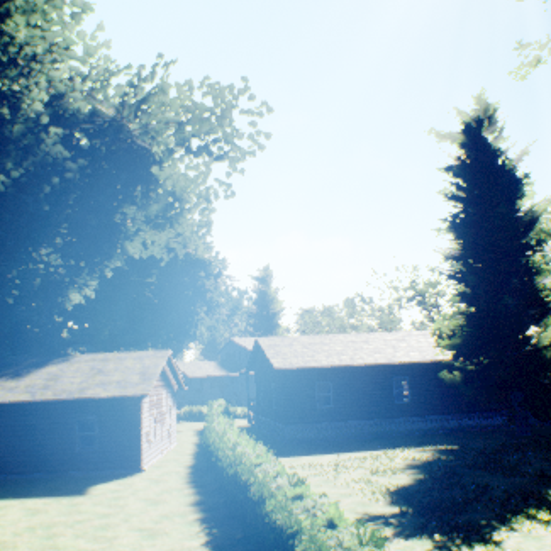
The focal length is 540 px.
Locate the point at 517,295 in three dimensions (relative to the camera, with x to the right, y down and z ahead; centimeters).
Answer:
(1413, 119, 3284)

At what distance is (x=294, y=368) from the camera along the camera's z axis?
32.3 metres

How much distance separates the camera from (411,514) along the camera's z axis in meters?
15.9

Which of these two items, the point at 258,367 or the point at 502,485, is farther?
the point at 258,367

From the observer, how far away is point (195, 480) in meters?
22.5

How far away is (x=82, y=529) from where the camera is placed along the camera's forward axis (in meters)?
15.6

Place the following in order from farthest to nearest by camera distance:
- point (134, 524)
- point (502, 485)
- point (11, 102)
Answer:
point (502, 485) > point (134, 524) > point (11, 102)

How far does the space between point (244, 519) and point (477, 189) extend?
26.7m

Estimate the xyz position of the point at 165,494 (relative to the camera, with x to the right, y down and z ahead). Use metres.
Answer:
(-4.16, 8.14, 20.08)

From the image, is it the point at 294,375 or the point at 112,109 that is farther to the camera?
the point at 294,375

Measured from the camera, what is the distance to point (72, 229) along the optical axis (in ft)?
78.2

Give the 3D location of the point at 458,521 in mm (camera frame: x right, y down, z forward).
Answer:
(4923, 6685, 15159)

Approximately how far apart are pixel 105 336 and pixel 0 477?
75.1 ft

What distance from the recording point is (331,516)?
9.25m

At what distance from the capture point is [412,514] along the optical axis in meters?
15.9

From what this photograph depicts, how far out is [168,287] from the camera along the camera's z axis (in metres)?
43.8

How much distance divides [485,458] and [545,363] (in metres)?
7.77

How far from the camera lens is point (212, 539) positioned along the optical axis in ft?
46.7

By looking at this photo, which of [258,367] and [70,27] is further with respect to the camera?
[258,367]

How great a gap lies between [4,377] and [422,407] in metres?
24.5

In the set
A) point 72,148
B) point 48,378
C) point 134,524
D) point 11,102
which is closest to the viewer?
point 11,102

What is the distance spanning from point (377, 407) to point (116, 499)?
18887 millimetres

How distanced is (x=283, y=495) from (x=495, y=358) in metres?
22.2
